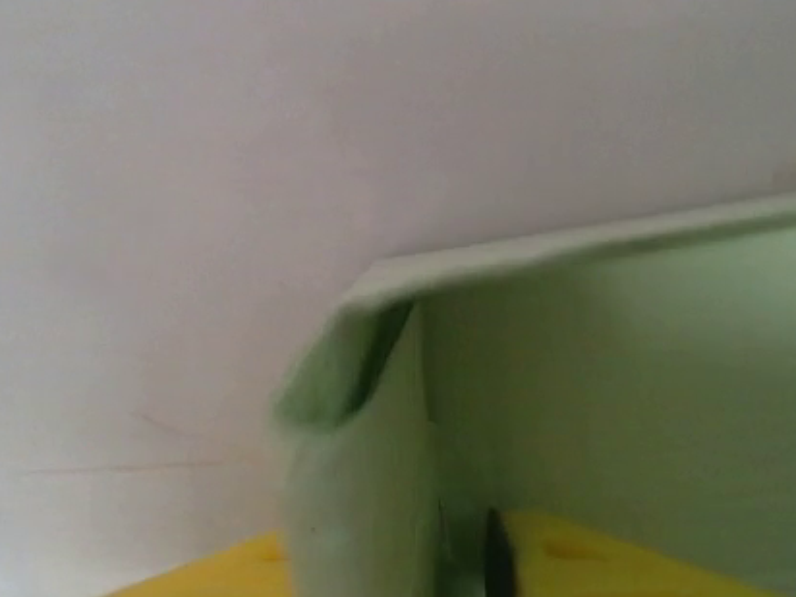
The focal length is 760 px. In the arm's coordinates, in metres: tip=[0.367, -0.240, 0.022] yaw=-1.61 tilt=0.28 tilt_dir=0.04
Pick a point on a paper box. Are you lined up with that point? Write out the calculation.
Paper box: at (773, 391)
Where the gripper would land: (429, 546)
Gap right in the image ≈ 0.039 m
Gap up in the image ≈ 0.021 m
Image right, in the arm's axes = (cos(yaw), sin(yaw)) = (cos(-1.61), sin(-1.61)) = (-0.039, -0.999)
Image up, in the arm's axes = (-sin(yaw), cos(yaw)) = (0.999, -0.039)
Move = gap right × image right + gap up × image up = 0.039 × (-0.039, -0.999) + 0.021 × (0.999, -0.039) = (0.019, -0.040) m
Target = tip + move = (0.367, -0.240) + (0.019, -0.040) = (0.386, -0.280) m
Length of the move = √(0.019² + (-0.040)²) = 0.044 m
Lined up (within 0.02 m)? 0.044 ≥ 0.02, so no
